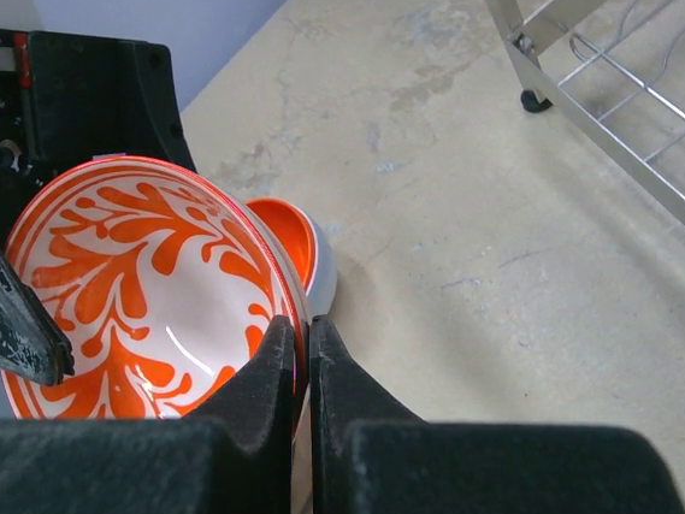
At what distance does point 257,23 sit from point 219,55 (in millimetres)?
65

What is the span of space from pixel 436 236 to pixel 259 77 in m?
0.334

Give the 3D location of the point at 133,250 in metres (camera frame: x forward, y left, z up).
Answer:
(0.184, 0.076, 0.002)

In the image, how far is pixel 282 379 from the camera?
9.6cm

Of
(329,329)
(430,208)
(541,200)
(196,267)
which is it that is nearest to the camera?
(329,329)

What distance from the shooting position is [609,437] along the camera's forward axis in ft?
0.113

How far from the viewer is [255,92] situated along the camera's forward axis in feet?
1.953

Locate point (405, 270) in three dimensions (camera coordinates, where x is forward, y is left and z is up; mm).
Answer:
(388, -45, -10)

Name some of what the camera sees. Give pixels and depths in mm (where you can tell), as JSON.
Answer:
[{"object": "orange-red bowl", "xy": [288, 232]}, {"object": "steel dish rack", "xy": [655, 106], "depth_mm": 340}]

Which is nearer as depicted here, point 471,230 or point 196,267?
point 196,267

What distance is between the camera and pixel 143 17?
2.039 ft

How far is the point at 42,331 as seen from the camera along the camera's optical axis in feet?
0.479

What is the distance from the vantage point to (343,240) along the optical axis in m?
0.432

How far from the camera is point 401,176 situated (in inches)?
16.81

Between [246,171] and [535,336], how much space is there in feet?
1.115

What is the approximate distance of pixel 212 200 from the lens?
0.153 metres

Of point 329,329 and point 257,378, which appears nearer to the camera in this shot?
point 257,378
